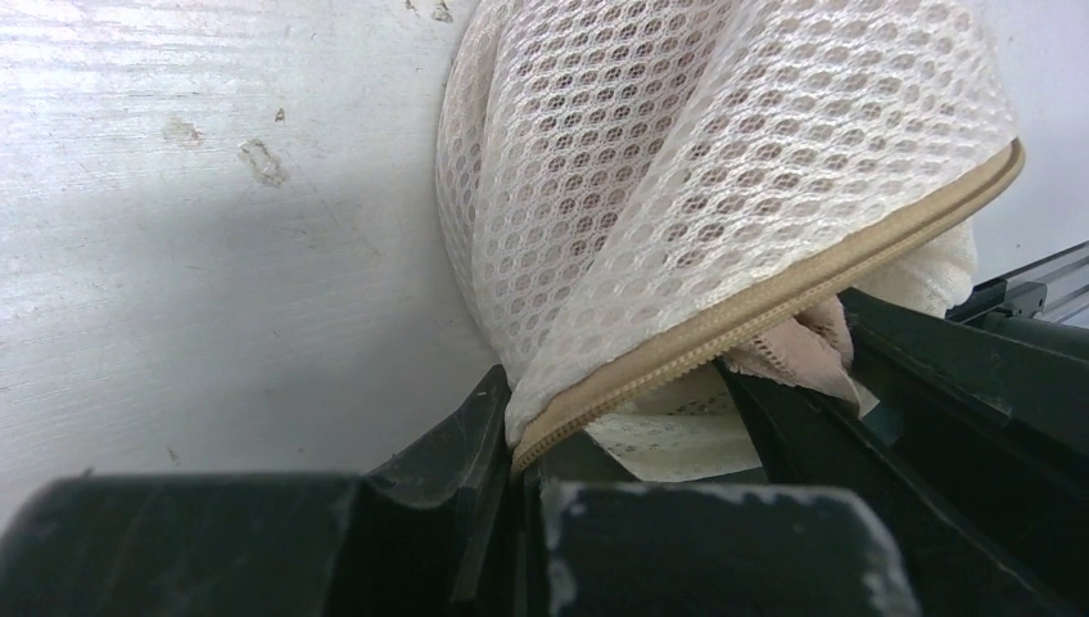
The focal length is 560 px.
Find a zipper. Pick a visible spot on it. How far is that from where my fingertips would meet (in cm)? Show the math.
Where the fingertips would meet: pixel (522, 379), depth ≈ 14.9 cm
Zipper: pixel (678, 350), depth ≈ 7.8 cm
Ahead = object depth - fingertip depth = 7.8 - 14.9 = -7.1 cm
Right of the fingertips ≈ 2.4 cm
Down from the fingertips ≈ -1.2 cm
Straight-line distance = √(ahead² + right² + down²) = √((-7.1)² + 2.4² + (-1.2)²) = 7.6 cm
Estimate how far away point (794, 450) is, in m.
0.10
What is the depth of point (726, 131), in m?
0.08
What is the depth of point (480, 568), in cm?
7.3
